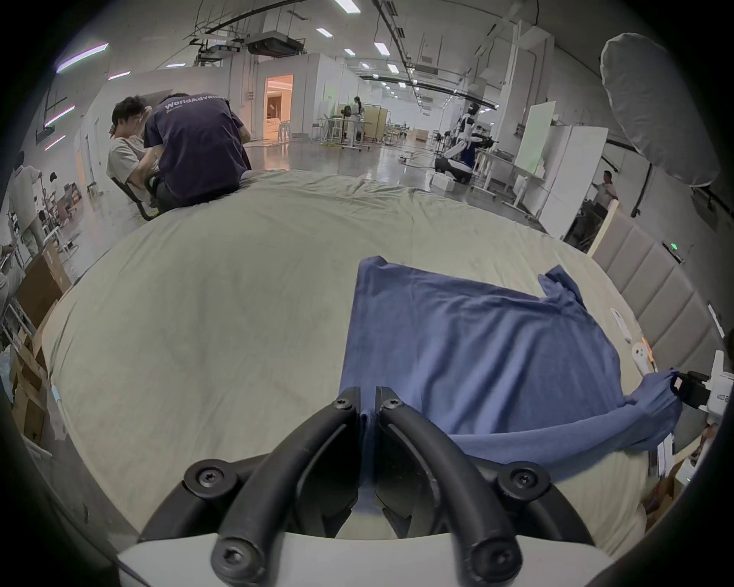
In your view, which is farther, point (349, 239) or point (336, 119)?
point (336, 119)

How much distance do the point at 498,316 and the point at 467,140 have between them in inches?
154.99

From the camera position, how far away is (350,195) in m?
0.665

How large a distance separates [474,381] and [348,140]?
5986 millimetres

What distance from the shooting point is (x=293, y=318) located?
29.2 cm

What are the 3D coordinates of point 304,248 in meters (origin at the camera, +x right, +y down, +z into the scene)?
(-0.124, -0.092, 0.416)

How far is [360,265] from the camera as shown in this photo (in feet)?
1.254

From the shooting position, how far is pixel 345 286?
353mm

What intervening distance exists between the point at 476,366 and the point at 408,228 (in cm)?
38.5

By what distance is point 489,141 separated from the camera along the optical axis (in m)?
2.920

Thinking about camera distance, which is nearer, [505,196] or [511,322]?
[511,322]

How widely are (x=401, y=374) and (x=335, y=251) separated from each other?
270 mm

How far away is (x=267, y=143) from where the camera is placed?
4.625m

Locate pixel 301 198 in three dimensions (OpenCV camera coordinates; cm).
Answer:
(-20.4, -30.0, 61.6)

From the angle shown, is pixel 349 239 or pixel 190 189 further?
pixel 190 189

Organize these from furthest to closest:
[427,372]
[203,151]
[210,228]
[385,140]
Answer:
1. [385,140]
2. [203,151]
3. [210,228]
4. [427,372]

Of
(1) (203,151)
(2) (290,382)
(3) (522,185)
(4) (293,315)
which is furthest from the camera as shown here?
(3) (522,185)

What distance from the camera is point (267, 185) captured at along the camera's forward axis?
696 millimetres

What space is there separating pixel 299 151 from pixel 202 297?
491.3cm

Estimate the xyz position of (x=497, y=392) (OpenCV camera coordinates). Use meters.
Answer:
(0.176, 0.133, 0.242)

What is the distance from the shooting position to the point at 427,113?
457.7 cm

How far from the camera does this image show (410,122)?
4909 millimetres

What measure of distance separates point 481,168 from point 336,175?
13.786ft
